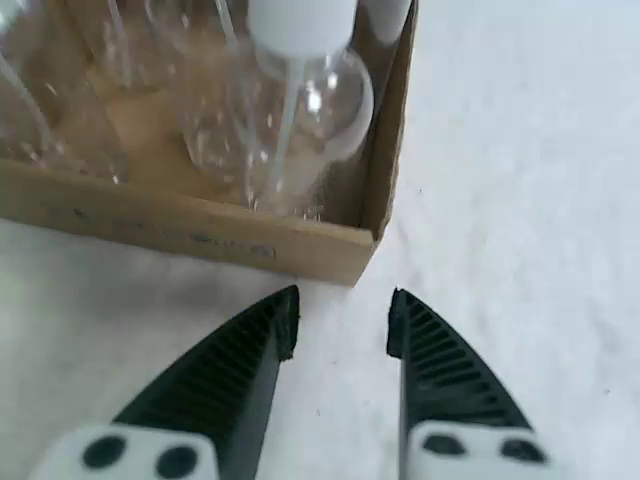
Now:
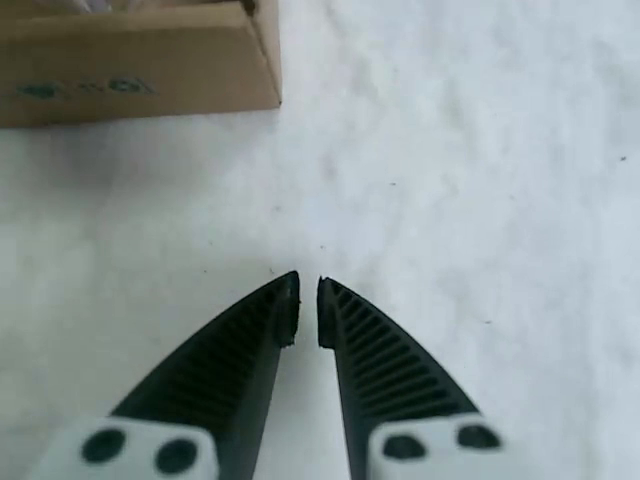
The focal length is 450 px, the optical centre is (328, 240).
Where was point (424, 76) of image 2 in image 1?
[463, 289]
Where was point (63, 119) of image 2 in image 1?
[193, 255]
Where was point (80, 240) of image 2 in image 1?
[173, 350]
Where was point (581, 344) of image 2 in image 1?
out of view
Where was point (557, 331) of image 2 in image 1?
out of view
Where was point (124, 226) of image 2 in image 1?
hidden
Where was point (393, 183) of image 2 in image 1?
hidden
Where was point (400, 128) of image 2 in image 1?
hidden
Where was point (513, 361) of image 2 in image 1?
out of view
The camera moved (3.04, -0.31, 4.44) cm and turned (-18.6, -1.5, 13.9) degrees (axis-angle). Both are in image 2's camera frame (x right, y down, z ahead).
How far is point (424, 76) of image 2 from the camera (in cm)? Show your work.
Same point in image 1: (463, 289)
Lens distortion: small
Corrected for the turn = (463, 289) rotated by (18.6, 1.5, -13.9) degrees = (470, 105)
Shift in x = 470 - 424 = 46 px
Pixels from centre = 470 - 328 = 142 px
Depth = (focal length × move right - pixels from centre × move ahead) / shift = (450 × 3.04 - 142 × 4.44) / 46 = (1368 - 630.48) / 46 = 737.52 / 46 = 16.0 cm
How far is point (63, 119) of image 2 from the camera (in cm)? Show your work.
Same point in image 1: (193, 255)
Lens distortion: small
Corrected for the turn = (193, 255) rotated by (18.6, 1.5, -13.9) degrees = (191, 139)
Shift in x = 191 - 63 = 128 px
Pixels from centre = 191 - 328 = -137 px
Depth = (focal length × move right - pixels from centre × move ahead) / shift = (450 × 3.04 - (-137) × 4.44) / 128 = (1368 - (-608.28)) / 128 = 1976.28 / 128 = 15.4 cm
